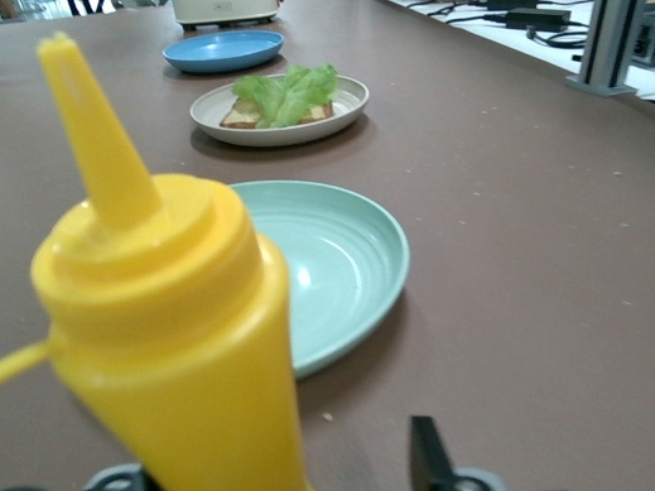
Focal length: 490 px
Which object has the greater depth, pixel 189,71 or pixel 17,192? pixel 189,71
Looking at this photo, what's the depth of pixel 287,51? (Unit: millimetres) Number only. 855
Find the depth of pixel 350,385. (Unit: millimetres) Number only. 238
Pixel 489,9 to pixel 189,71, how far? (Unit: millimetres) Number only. 720
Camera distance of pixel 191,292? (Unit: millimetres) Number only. 68
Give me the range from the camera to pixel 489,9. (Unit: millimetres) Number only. 1104
